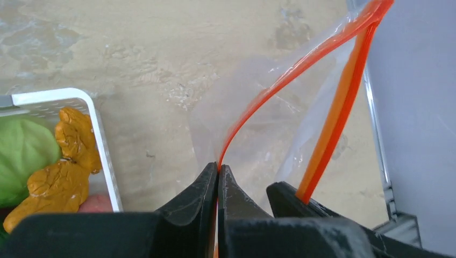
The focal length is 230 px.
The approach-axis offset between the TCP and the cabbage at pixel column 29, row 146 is 5.4 centimetres.
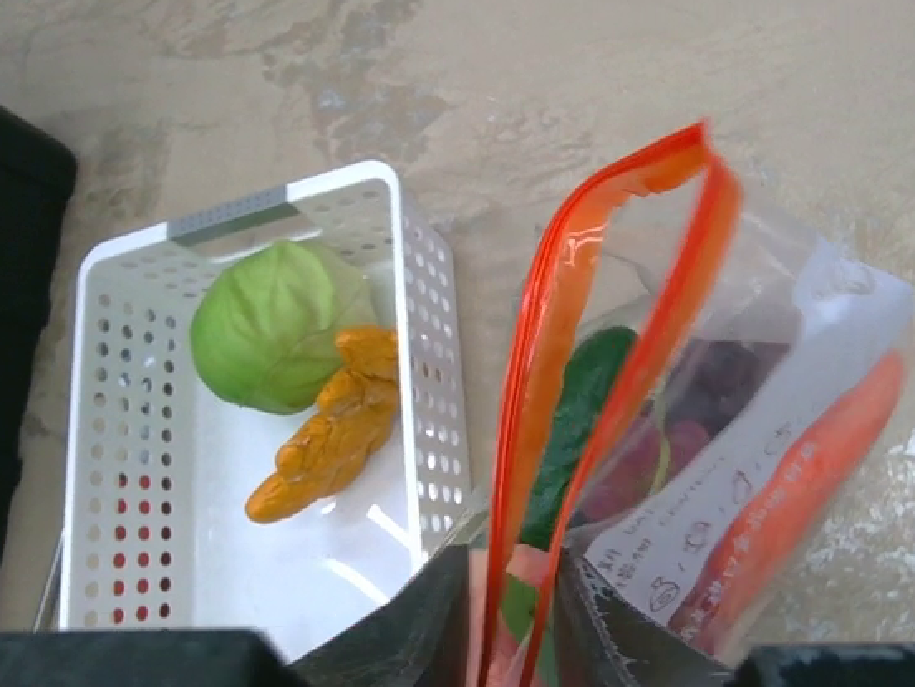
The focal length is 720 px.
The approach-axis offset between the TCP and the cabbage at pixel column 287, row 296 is 21.1 centimetres.
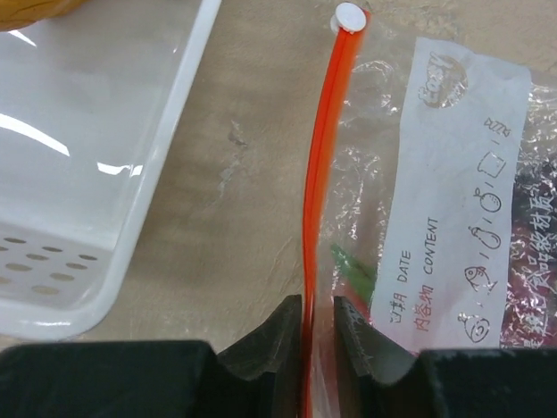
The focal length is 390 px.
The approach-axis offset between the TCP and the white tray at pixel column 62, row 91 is 9.4 centimetres.
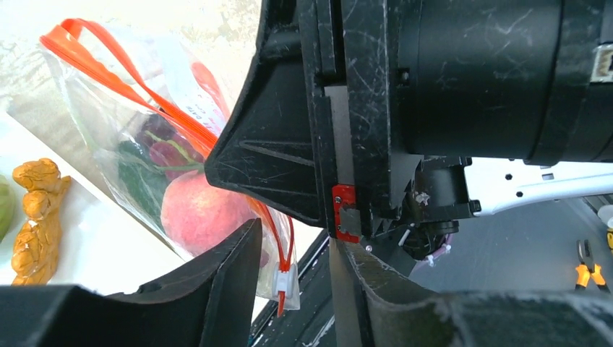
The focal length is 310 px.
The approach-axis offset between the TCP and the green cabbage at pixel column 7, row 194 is 9.2 centimetres.
